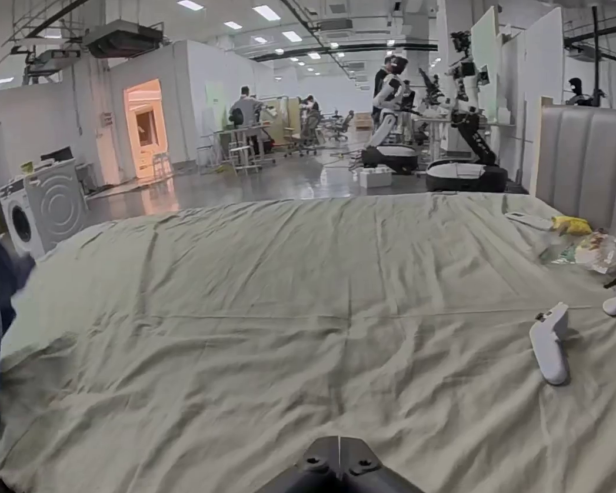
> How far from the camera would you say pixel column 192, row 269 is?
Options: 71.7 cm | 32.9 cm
71.7 cm
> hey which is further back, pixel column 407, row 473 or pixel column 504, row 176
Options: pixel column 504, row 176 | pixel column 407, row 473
pixel column 504, row 176
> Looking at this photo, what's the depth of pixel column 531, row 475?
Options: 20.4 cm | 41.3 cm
20.4 cm
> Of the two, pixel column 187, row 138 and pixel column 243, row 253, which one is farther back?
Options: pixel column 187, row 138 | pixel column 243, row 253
pixel column 187, row 138
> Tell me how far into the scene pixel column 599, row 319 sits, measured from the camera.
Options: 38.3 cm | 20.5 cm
38.3 cm
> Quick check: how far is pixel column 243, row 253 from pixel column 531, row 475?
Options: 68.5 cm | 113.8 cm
68.5 cm
